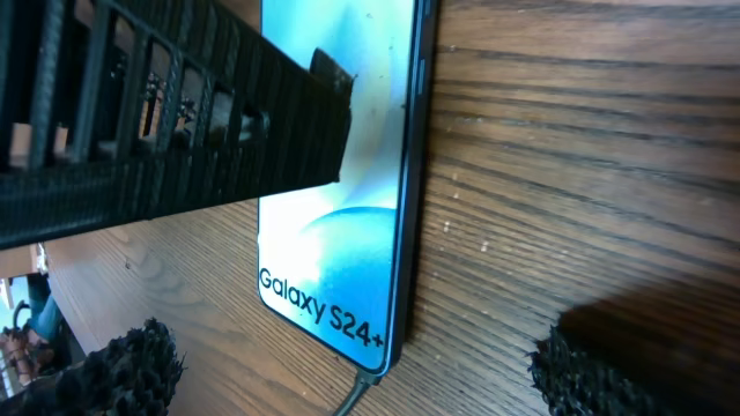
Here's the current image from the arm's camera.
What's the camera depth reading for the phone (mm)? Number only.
130
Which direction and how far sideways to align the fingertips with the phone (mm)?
10 left
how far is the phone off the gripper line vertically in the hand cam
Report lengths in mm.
11 up
